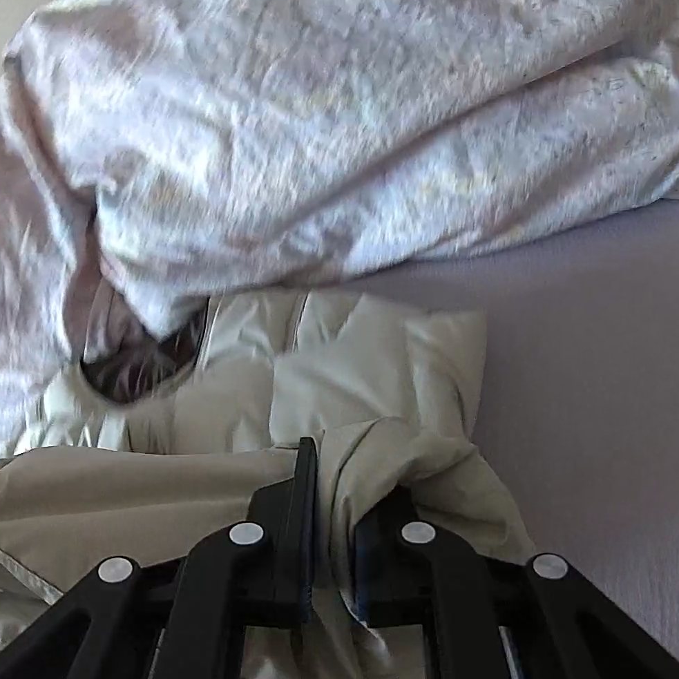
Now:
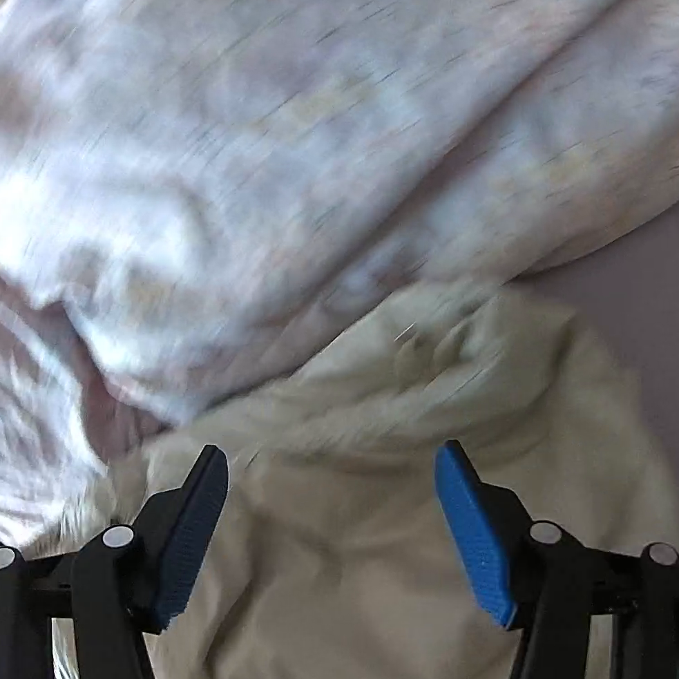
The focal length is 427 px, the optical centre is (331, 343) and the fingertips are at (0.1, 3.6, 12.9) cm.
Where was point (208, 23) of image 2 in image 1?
[276, 34]
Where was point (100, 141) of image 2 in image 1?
[182, 82]
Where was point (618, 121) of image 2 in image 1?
[517, 160]
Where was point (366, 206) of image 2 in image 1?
[329, 173]
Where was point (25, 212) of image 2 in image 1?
[99, 112]
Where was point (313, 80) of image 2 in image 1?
[326, 85]
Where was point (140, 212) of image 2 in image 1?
[185, 137]
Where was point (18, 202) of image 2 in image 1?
[97, 103]
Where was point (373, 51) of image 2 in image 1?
[367, 78]
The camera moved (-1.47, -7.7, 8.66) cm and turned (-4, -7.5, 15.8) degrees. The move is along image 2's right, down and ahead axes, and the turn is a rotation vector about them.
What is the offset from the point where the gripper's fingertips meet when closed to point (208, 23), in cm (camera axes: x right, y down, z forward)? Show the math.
Match in image 1: (276, 34)
Lens distortion: too large to triangulate
Depth ~ 12.7 cm
Right of the camera ~ -4.8 cm
Down from the camera ~ -12.6 cm
Offset = (right, down, depth) - fingertips = (-4.8, -12.6, 12.7) - (0.1, 3.6, 12.9) = (-4.9, -16.2, -0.2) cm
Between the fingers? no
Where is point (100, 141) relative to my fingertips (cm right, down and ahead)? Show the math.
Match in image 1: (182, 82)
Lens distortion: too large to triangulate
Depth ~ 16.0 cm
Right of the camera ~ -10.7 cm
Down from the camera ~ -9.3 cm
Offset = (right, down, depth) - fingertips = (-10.7, -9.3, 16.0) - (0.1, 3.6, 12.9) = (-10.8, -12.9, 3.1) cm
Between the fingers? no
